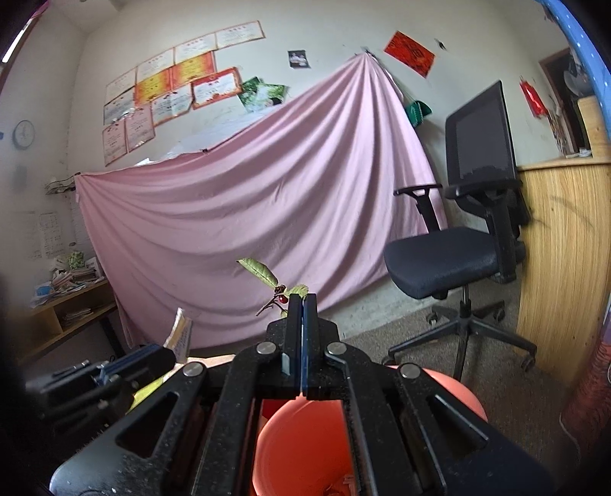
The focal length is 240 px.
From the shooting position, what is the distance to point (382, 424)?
0.145ft

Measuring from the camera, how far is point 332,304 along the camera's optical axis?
1.122 metres

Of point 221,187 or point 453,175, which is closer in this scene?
point 453,175

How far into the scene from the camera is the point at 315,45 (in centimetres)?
104.0

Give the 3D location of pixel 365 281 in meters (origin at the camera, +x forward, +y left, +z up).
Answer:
(1.117, -0.315, -0.190)

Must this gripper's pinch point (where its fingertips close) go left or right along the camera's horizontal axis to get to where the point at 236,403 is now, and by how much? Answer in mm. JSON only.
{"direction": "left", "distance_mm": 19}

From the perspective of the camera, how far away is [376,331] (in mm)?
1196

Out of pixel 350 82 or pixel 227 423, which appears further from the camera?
pixel 350 82

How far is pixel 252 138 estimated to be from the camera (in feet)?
3.428

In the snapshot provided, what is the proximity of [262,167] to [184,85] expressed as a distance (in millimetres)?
755

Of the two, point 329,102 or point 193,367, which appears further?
point 329,102

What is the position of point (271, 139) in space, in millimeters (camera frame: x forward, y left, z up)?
(1042, 143, 492)

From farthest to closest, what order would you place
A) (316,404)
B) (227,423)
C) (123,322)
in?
1. (123,322)
2. (316,404)
3. (227,423)

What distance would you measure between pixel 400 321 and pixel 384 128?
3.472ft

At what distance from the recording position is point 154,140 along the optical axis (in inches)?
40.82

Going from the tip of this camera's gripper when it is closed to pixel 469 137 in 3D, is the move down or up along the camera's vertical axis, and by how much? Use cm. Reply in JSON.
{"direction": "up", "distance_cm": 44.4}

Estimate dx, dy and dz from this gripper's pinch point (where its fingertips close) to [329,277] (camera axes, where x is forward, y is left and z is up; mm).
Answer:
(957, -132, -124)

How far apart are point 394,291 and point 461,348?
0.583 meters

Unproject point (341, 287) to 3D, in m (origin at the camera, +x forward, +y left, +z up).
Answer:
(1.122, -0.195, -0.216)

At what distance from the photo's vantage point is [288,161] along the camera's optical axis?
1.064 metres

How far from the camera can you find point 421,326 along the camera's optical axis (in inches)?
42.49

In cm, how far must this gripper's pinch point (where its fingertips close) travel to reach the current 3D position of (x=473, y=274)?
55.7

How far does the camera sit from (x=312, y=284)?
3.592 feet

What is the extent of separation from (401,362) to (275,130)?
4.030 ft

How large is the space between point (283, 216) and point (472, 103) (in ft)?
3.182

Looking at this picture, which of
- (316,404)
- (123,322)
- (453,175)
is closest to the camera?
(316,404)

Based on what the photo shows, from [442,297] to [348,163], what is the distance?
74.2 centimetres
